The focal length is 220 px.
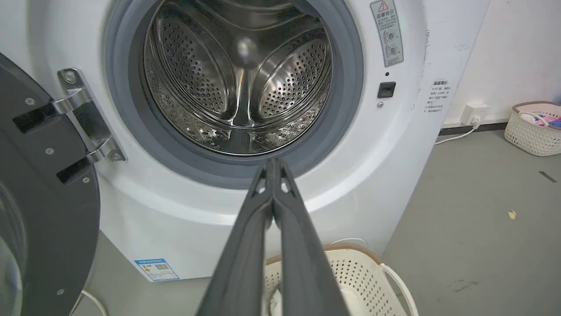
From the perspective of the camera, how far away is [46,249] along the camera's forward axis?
0.244 metres

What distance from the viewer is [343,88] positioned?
0.956 feet

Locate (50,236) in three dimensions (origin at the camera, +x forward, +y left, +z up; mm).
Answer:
(248, 275, -102)

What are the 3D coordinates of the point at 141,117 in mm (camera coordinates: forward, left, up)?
(298, 189, 49)

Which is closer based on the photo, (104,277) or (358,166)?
(358,166)

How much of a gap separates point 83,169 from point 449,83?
0.500 m

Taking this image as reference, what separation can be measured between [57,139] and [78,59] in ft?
0.326

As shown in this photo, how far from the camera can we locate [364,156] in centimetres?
36.2

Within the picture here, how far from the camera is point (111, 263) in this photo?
608mm

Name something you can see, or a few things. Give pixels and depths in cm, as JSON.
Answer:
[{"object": "steel drum", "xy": [239, 83], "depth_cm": 66.3}]

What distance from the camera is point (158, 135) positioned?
0.334 m

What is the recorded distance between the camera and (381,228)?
46.6 centimetres

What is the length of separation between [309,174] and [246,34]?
44.0 centimetres

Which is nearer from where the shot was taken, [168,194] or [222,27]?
[168,194]

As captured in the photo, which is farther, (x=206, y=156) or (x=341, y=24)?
(x=206, y=156)

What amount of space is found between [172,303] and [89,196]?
0.395 meters

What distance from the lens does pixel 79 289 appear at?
294mm

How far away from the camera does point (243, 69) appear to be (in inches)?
25.19
